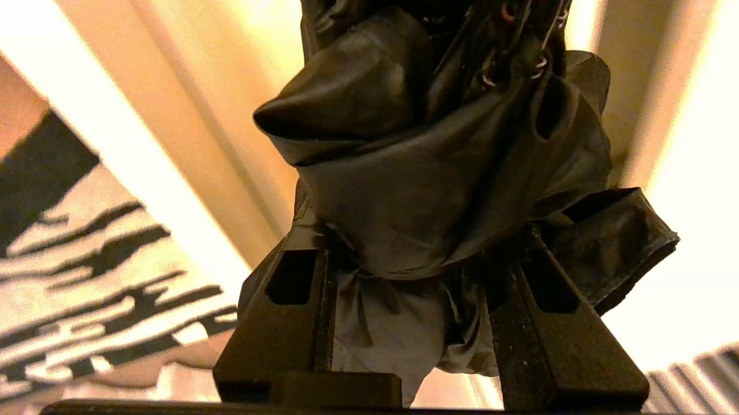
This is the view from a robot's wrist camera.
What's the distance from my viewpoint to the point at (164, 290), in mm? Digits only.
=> 761
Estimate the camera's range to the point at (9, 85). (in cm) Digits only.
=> 47.3
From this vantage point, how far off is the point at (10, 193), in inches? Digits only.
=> 22.1
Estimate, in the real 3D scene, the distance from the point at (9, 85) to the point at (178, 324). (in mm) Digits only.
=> 548
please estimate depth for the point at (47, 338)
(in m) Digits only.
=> 0.783
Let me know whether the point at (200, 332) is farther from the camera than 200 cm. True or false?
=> False
